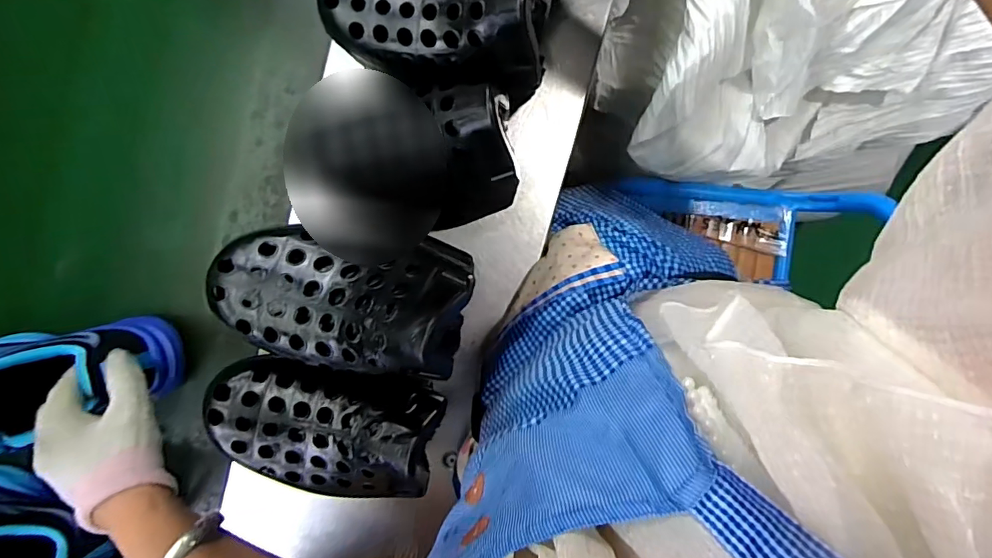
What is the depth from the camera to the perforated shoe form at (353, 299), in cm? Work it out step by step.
Edge pixels: (205, 277), (469, 301)
True size parallel to the image plane ≈ 15.3 cm
Apparent size = √((469 - 205)² + (301 - 277)²) = 265 px
Focal length ≈ 510 px
Distance = focal length × true size / apparent size = 510 × 15.3 / 265 = 29.4 cm
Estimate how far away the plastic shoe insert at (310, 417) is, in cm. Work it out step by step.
Edge pixels: (203, 401), (432, 437)
True size parallel to the image plane ≈ 14.4 cm
Apparent size = √((432 - 203)² + (437 - 401)²) = 232 px
Distance = focal length × true size / apparent size = 510 × 14.4 / 232 = 31.7 cm
